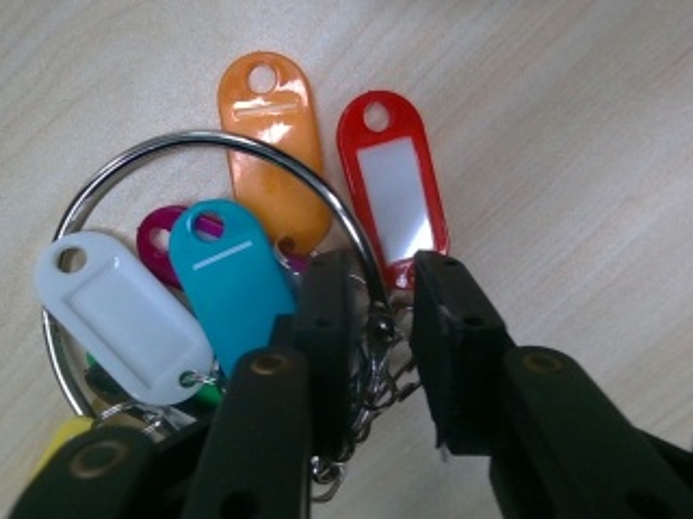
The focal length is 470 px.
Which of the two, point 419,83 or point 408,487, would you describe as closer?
point 419,83

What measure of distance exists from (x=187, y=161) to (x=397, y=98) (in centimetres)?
5.2

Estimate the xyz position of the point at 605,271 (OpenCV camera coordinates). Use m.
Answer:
(0.068, 0.003, 0.125)

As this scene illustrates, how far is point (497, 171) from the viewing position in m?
0.117

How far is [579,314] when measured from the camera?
12.7 centimetres

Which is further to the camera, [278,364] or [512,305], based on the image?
[512,305]

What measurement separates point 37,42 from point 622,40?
13.5 centimetres

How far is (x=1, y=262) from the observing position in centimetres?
11.2

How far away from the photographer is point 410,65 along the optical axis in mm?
109

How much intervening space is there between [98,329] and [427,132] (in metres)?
0.090

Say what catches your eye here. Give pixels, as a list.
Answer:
- small chain (386, 366)
- metal key ring (202, 148)

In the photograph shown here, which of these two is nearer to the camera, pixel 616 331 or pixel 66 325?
pixel 66 325

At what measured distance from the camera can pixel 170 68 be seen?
10.5cm

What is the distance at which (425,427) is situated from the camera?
131 mm

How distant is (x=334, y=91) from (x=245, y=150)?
25 mm

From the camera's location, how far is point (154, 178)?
11.0 centimetres

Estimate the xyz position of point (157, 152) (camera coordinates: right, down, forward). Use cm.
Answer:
(-4.4, -2.5, 10.8)

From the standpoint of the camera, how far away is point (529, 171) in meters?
0.117
